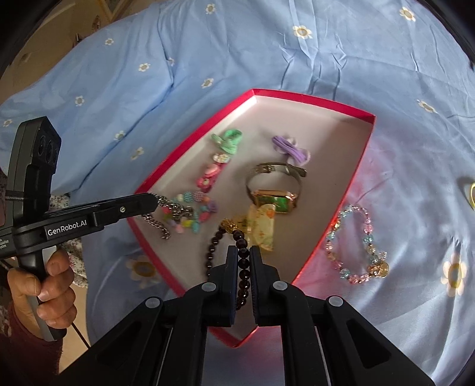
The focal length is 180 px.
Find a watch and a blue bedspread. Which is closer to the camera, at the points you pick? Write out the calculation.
Watch: pixel (284, 200), depth ≈ 15.4 cm
Blue bedspread: pixel (141, 83), depth ≈ 52.3 cm
Depths: 15.4 < 52.3
Closer to the camera: watch
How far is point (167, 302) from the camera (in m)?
0.07
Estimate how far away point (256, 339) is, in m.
0.11
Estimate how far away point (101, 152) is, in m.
0.47
